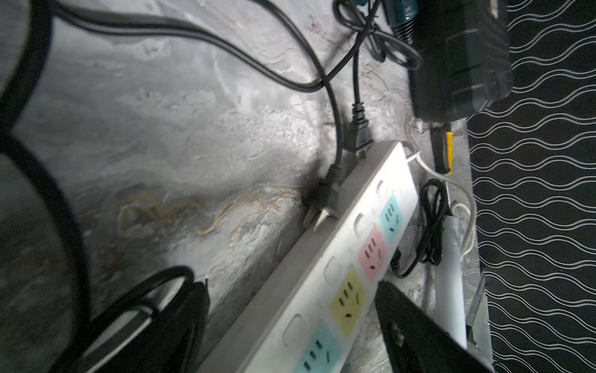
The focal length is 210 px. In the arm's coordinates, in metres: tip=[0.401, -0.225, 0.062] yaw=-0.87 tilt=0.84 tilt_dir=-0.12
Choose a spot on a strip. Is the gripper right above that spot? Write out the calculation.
Strip: at (323, 290)
Spot straight below the gripper: (243, 264)
Error right in the picture ≈ 0.041 m
Error up in the picture ≈ -0.016 m
Picture right, in the arm's axes = (cos(yaw), sin(yaw)) = (cos(-0.87), sin(-0.87)) = (0.645, -0.764)
Picture up, in the arm's axes = (-sin(yaw), cos(yaw)) = (0.764, 0.645)
Move = error right × picture right + error up × picture up = 0.041 × (0.645, -0.764) + (-0.016) × (0.764, 0.645) = (0.014, -0.042) m
New position = tip + move = (0.401, -0.225) + (0.014, -0.042) = (0.415, -0.267) m
Length of the move = √(0.014² + (-0.042)²) = 0.044 m
Lined up (within 0.02 m)? 0.044 ≥ 0.02, so no
